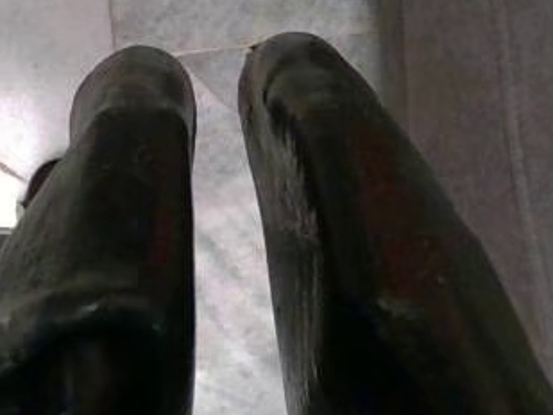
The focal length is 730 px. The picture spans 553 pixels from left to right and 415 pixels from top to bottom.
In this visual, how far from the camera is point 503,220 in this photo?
36.1cm

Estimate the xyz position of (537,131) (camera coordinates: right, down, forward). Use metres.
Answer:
(0.117, -0.035, 0.342)

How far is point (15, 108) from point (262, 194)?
22.26 inches

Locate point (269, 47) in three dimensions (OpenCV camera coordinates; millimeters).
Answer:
(-1, -21, 96)

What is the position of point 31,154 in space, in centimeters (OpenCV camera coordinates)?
(-21.4, -4.6, 61.4)

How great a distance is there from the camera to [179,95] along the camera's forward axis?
88 millimetres

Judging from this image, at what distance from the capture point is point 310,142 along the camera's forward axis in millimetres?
75

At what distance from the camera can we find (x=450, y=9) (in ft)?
1.25

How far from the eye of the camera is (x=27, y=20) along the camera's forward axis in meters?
0.61

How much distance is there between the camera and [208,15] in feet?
2.09

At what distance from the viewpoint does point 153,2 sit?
2.058ft

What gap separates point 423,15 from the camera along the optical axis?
0.40 m

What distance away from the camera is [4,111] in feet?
1.99
